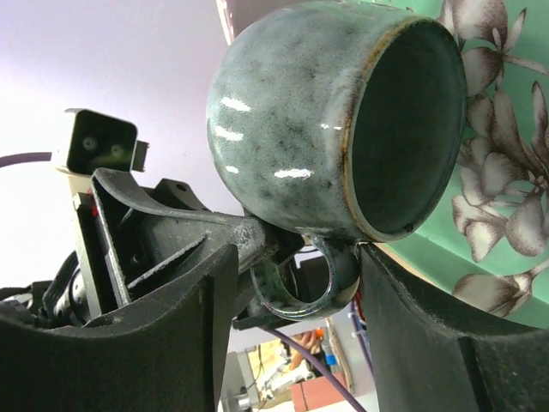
Is it more than 220 mm from the camera to the point at x=379, y=371?
=> No.
From the camera's point of view, is the point at x=60, y=287 more than 150 mm away?
=> Yes.
distance camera the point at x=419, y=309
Answer in mm. No need to be exact.
=> 79 mm.
Please compare the point at x=379, y=21 and the point at x=221, y=48 and say which is nearer to the camera.
=> The point at x=379, y=21.
From where this photo was taken, how far away is the point at x=545, y=196 in mm? No need to be exact.
=> 118 mm.
Give the depth of the point at x=39, y=260 relative to the camera. Answer in mm. No need to be exact.
=> 722 mm.
